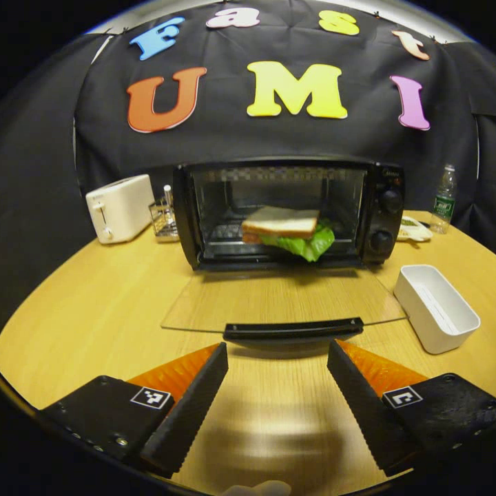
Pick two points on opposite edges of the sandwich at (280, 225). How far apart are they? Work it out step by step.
Real size ≈ 13.3 cm
Endpoints: (248, 216), (333, 241)
Apparent size = √((333 - 248)² + (241 - 216)²) = 89 px
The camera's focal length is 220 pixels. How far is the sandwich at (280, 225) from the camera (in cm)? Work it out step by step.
Distance from the camera = focal length × real size / apparent size = 220 × 13.3 / 89 = 32.9 cm
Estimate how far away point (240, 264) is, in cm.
32.3
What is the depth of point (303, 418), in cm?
13.5
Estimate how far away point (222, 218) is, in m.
0.407
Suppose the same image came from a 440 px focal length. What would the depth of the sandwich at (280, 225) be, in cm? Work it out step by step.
Distance from the camera = focal length × real size / apparent size = 440 × 13.3 / 89 = 65.8 cm
